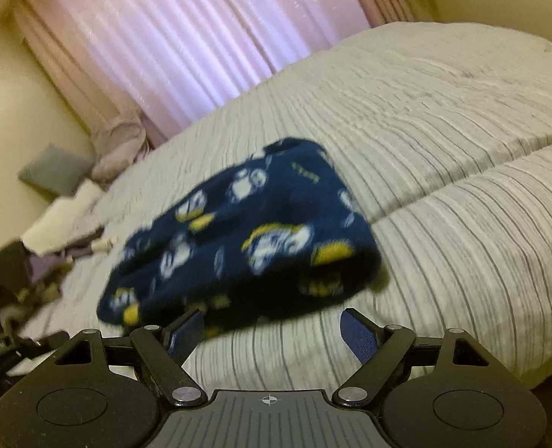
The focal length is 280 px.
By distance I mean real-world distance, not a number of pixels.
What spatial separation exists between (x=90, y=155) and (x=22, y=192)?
2.052ft

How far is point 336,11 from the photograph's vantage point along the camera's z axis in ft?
4.581

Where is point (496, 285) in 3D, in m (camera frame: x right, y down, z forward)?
(0.142, 0.035, 0.140)

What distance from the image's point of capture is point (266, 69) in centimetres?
164.9

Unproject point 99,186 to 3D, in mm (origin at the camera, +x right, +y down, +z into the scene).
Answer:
(-1059, -246, 1480)

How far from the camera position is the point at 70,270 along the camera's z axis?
2.150ft

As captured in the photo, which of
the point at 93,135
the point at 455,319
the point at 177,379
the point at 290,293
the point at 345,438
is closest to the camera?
the point at 345,438

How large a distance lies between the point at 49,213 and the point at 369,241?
158.8 centimetres

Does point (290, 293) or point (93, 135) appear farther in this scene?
point (93, 135)

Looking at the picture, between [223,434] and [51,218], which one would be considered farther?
[51,218]

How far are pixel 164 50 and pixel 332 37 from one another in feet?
3.505

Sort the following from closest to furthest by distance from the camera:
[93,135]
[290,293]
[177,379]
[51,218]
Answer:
[177,379], [290,293], [51,218], [93,135]

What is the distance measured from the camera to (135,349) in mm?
77

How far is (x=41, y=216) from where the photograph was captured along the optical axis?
122.9 cm

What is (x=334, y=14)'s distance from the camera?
1.413 metres

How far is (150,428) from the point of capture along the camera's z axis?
41 millimetres

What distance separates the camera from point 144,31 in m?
1.415

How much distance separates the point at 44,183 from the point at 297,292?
176.8 centimetres

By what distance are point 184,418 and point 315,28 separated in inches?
76.25

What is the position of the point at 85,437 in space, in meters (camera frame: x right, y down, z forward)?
(-0.038, 0.041, 0.035)

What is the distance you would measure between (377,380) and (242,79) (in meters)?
1.917

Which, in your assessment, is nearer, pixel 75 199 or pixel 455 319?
pixel 455 319

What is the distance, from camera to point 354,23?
1440 mm
